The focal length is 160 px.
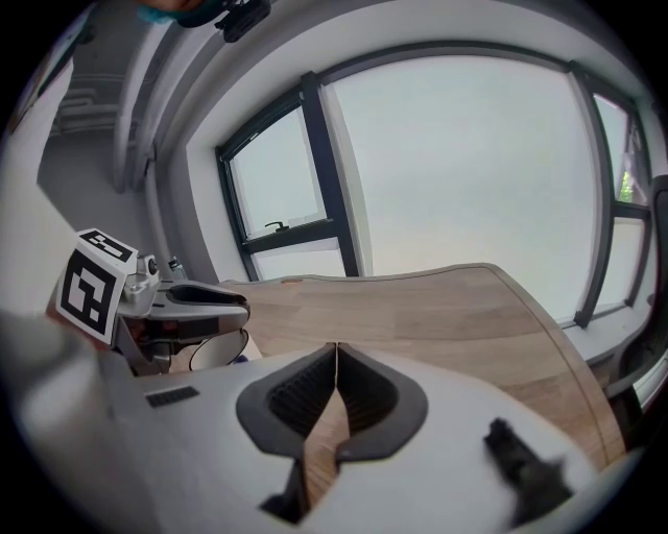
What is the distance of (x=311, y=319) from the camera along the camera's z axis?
1.086 feet

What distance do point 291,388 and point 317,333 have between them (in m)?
0.230

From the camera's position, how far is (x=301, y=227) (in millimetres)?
932

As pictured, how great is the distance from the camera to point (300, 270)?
110.9cm

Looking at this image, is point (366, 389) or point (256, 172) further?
point (256, 172)

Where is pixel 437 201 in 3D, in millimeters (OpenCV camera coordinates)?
(490, -310, 651)

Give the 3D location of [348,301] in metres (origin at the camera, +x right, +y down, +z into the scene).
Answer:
(0.029, 0.086, 0.370)

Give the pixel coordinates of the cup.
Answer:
[216, 350]

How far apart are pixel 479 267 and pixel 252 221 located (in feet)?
4.562

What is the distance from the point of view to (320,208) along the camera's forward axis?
2.959 feet

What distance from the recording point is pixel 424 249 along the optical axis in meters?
0.759

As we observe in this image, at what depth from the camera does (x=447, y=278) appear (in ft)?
1.130

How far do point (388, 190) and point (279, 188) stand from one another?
69.6cm

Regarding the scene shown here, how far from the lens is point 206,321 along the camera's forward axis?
11.7 centimetres

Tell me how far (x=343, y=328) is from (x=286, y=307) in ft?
0.655

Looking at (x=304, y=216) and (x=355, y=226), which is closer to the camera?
(x=355, y=226)

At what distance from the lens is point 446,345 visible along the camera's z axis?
0.597 feet
